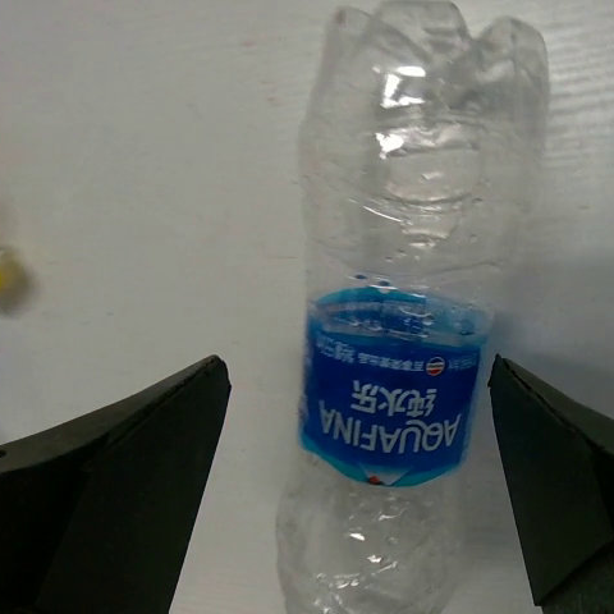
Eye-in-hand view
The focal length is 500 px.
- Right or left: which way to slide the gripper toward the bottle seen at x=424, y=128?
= right
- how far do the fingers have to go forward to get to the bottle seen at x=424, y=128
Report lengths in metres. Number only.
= 0.075
